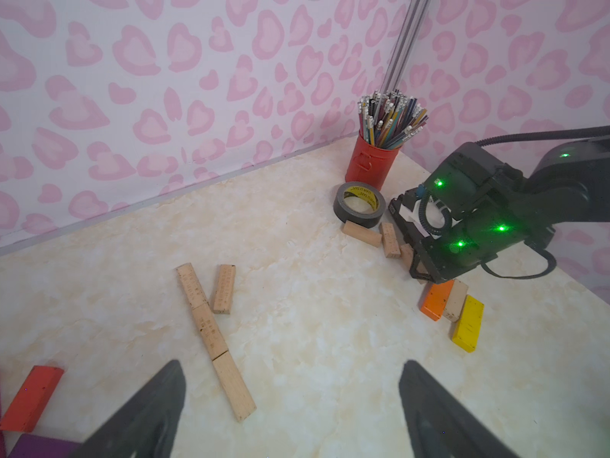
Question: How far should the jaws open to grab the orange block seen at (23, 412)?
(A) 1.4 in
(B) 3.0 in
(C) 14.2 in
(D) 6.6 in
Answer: A

